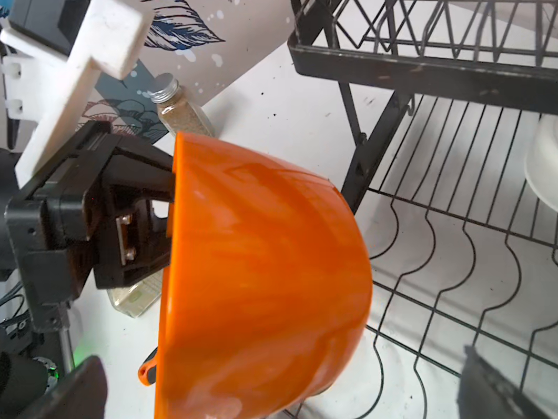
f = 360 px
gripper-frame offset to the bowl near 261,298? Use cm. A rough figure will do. left 1; up 0; forward 2
